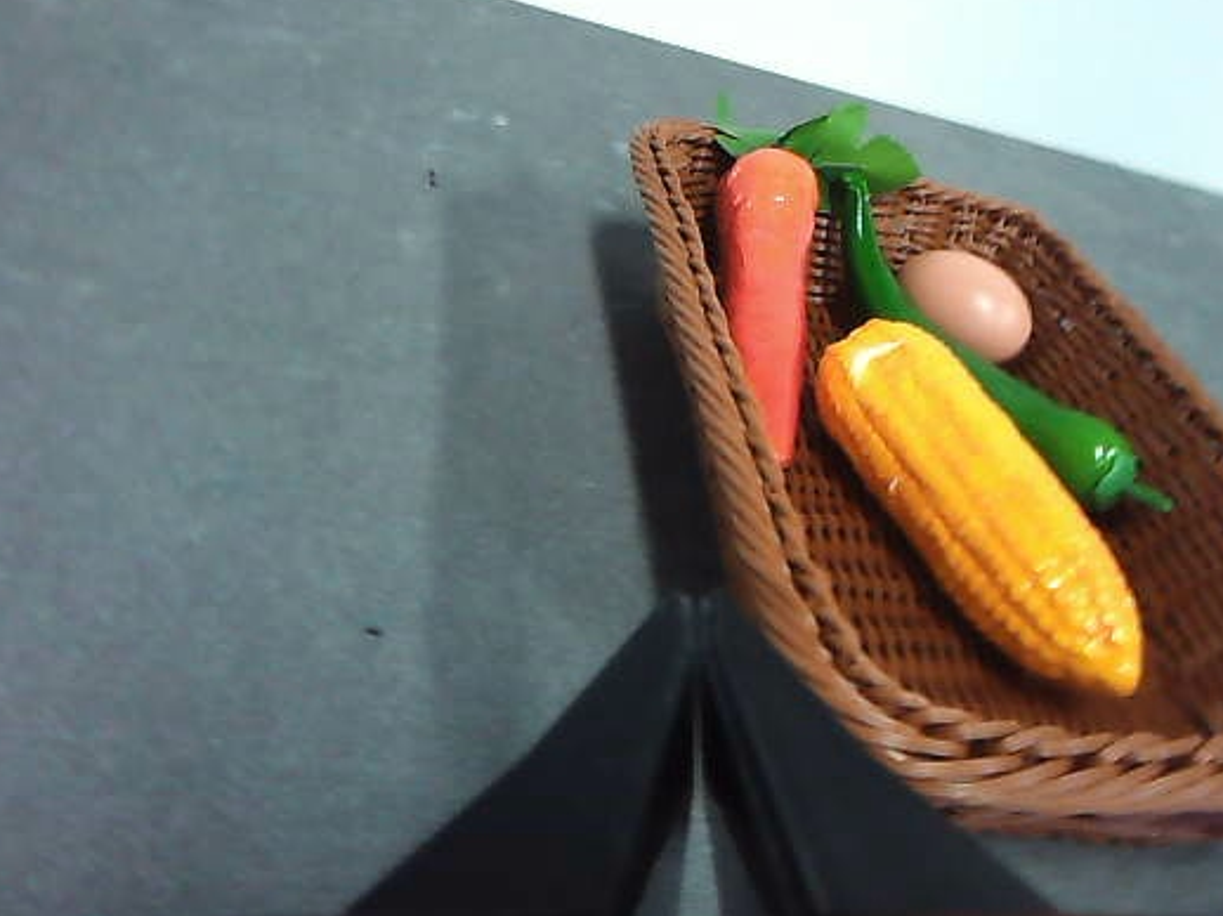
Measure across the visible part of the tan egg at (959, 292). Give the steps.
Real span ≈ 5.7 cm
Opposite edges: (908, 261), (1031, 336)
Span in pixels = √((1031 − 908)² + (336 − 261)²) = 144 px
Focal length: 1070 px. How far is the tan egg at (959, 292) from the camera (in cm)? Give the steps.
Distance = focal length × real span ÷ span in pixels = 1070 × 5.7 ÷ 144 = 42.4 cm
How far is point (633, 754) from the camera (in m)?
0.09
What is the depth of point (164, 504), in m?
0.27
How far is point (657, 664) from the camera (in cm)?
10.2
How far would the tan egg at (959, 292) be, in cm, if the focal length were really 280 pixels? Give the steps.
Distance = focal length × real span ÷ span in pixels = 280 × 5.7 ÷ 144 = 11.1 cm
